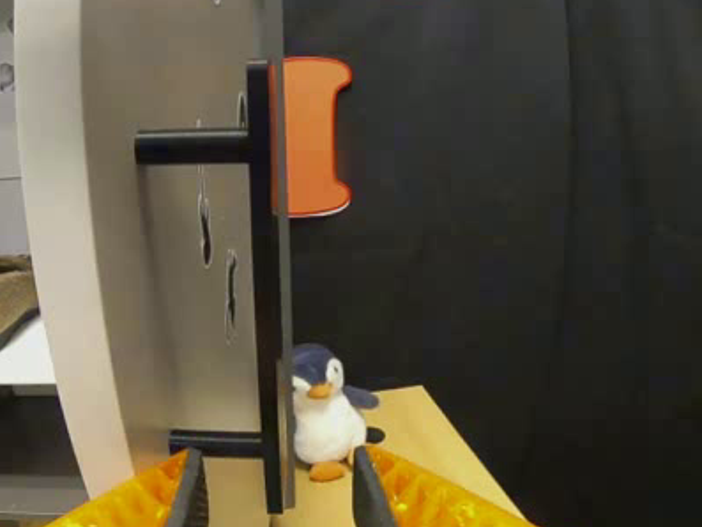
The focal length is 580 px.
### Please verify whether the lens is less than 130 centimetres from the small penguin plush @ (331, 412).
yep

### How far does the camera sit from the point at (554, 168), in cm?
104.3

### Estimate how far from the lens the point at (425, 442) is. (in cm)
82.5

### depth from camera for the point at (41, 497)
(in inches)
19.8

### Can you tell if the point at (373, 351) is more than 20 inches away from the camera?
yep

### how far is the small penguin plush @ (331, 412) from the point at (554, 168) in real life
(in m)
0.658

